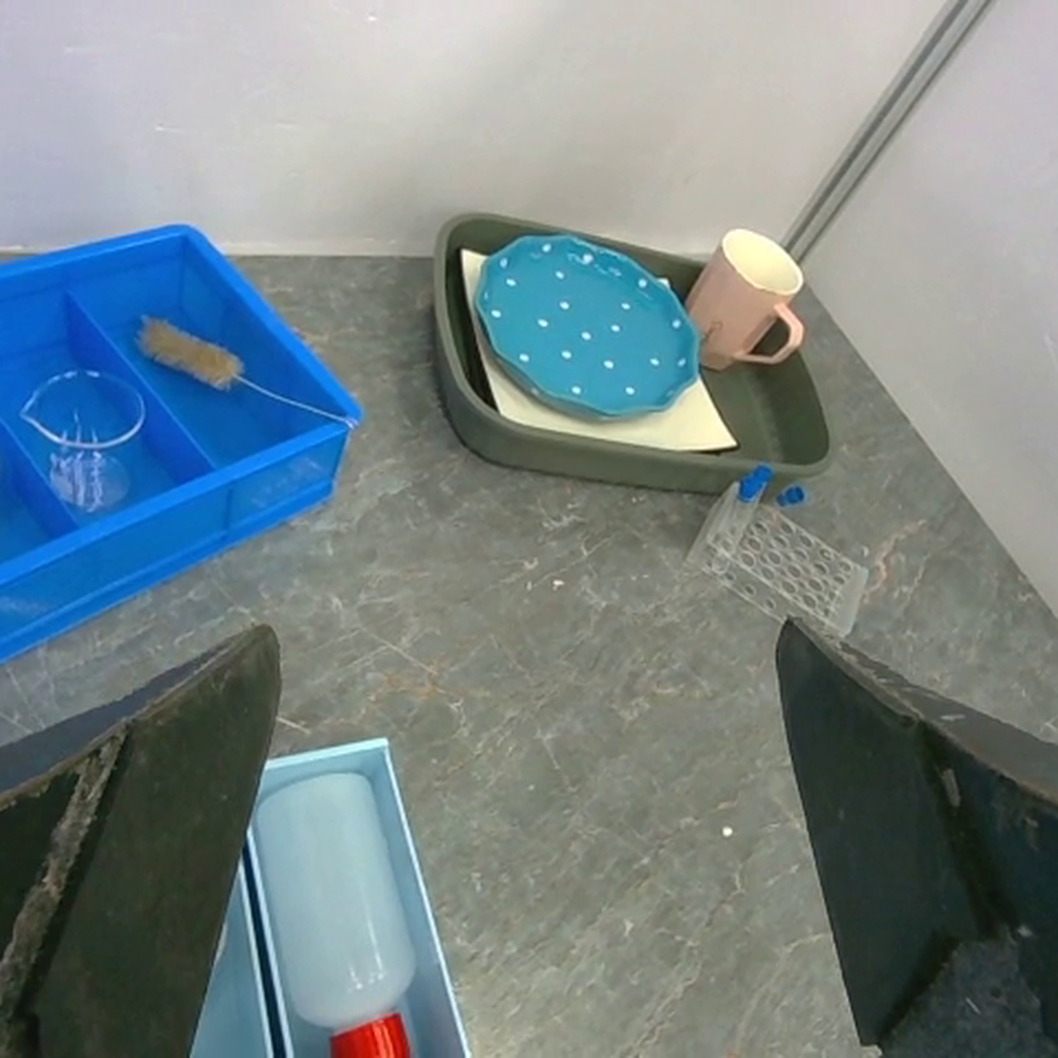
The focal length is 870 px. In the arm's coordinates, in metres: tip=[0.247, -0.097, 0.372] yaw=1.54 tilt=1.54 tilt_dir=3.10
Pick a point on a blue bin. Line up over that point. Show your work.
Blue bin: at (283, 457)
Going straight down, the gripper lands at: (300, 983)
Gap right in the image ≈ -0.059 m
Gap up in the image ≈ 0.263 m
Image right, in the arm's axes = (cos(yaw), sin(yaw)) = (cos(1.54), sin(1.54)) = (0.031, 1.000)
Image up, in the arm's axes = (-sin(yaw), cos(yaw)) = (-1.000, 0.031)
Move = gap right · image right + gap up · image up = -0.059 · (0.031, 1.000) + 0.263 · (-1.000, 0.031) = (-0.265, -0.051) m
Target = tip + move = (0.247, -0.097) + (-0.265, -0.051) = (-0.018, -0.148) m
Length of the move = √((-0.265)² + (-0.051)²) = 0.270 m
Lined up already (within 0.02 m)? 0.270 ≥ 0.02, so no
